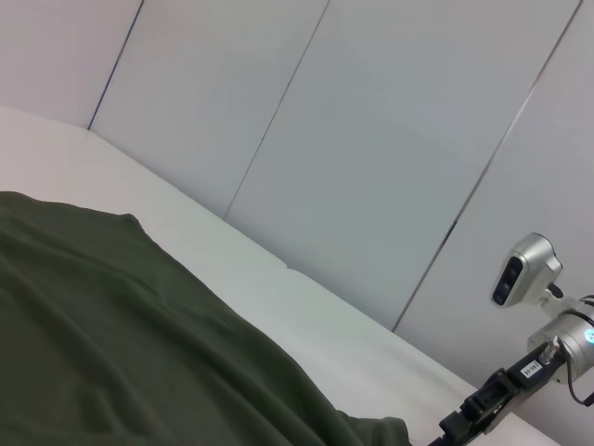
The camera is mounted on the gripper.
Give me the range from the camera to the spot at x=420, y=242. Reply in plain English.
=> The z-distance from the camera to the spot at x=420, y=242 is 91.1 cm.
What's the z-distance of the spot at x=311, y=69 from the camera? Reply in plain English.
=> The estimated depth of the spot at x=311, y=69 from the camera is 100.2 cm.
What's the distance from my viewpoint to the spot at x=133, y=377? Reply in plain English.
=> From the viewpoint of this photo, the spot at x=133, y=377 is 41.5 cm away.
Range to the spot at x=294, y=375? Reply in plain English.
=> Looking through the camera, the spot at x=294, y=375 is about 52.1 cm away.
